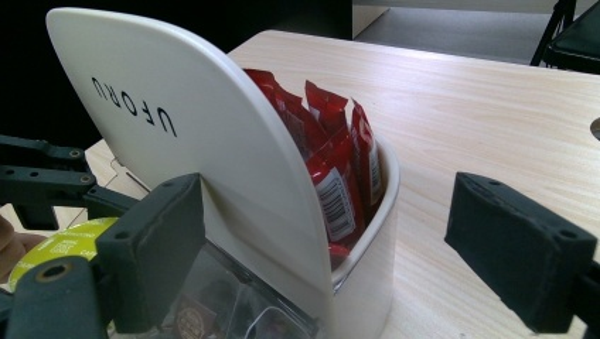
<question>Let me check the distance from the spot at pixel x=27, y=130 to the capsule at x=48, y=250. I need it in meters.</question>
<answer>approx 0.773 m</answer>
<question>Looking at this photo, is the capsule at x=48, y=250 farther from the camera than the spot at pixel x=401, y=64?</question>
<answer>No</answer>
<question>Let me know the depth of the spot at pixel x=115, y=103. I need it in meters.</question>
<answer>Around 0.132 m.</answer>
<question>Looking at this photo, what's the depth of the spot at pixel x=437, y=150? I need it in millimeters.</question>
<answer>Depth: 302 mm.</answer>
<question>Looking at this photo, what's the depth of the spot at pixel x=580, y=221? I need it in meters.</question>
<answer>It's 0.225 m away.</answer>
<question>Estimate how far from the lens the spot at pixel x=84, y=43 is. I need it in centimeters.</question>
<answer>Looks like 11.8 cm.</answer>
